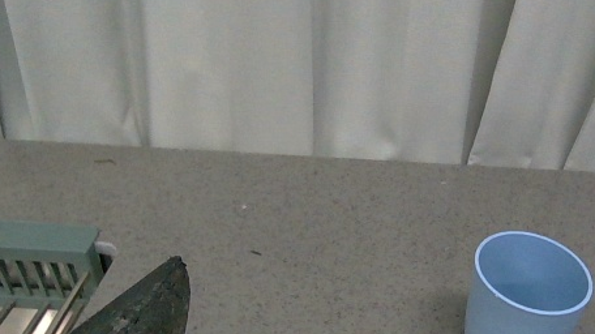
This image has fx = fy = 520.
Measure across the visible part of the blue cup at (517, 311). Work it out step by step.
True span: about 7.3 cm
Edges: (467, 303), (576, 322)
Span in the image = sqrt((576 - 467)^2 + (322 - 303)^2) = 111 px
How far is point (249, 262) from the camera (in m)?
0.49
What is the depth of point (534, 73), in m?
0.59
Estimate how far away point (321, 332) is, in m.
0.43
